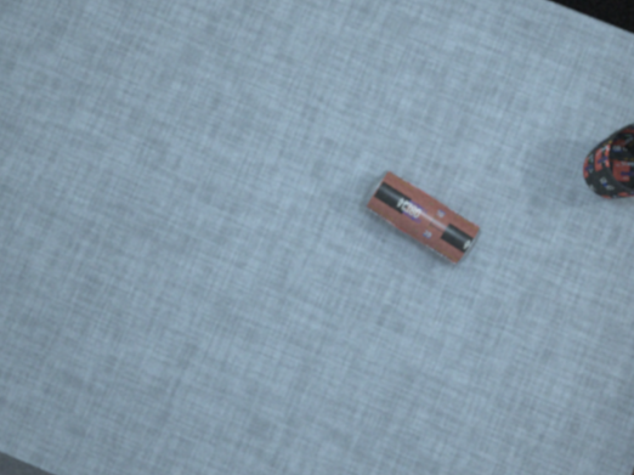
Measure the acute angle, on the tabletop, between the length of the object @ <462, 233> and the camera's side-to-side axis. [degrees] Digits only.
33

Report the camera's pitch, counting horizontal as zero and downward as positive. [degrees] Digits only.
85

